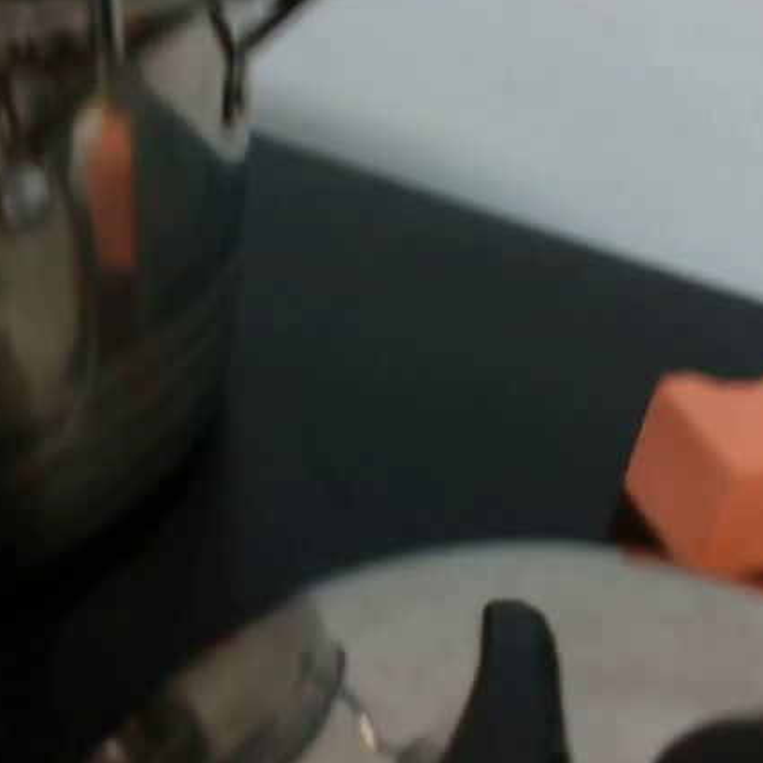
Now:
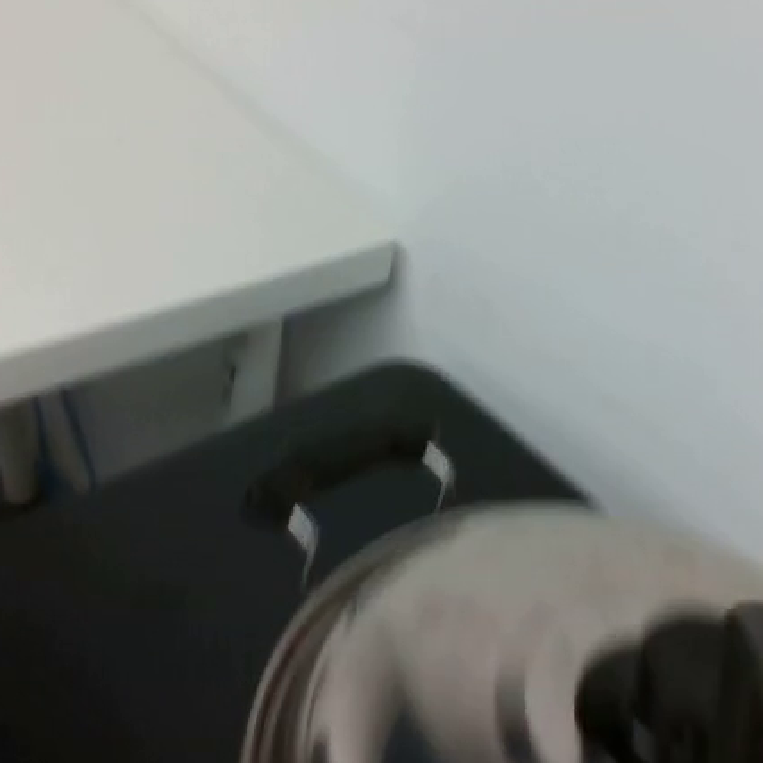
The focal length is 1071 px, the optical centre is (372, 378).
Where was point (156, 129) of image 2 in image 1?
out of view
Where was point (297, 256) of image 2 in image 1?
out of view
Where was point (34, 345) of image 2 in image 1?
out of view
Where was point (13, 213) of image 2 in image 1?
out of view
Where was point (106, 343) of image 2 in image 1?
out of view
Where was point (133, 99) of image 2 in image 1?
out of view
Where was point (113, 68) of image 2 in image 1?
out of view
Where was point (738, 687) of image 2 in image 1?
on the gripper
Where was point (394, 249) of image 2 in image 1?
out of view
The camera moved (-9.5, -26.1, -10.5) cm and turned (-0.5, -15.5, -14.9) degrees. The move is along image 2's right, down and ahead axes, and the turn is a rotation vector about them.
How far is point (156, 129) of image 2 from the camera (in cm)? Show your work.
Same point in image 1: out of view, so can't triangulate
Estimated depth ≈ 66.9 cm
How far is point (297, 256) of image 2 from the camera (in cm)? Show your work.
Same point in image 1: out of view, so can't triangulate
Estimated depth ≈ 60.8 cm
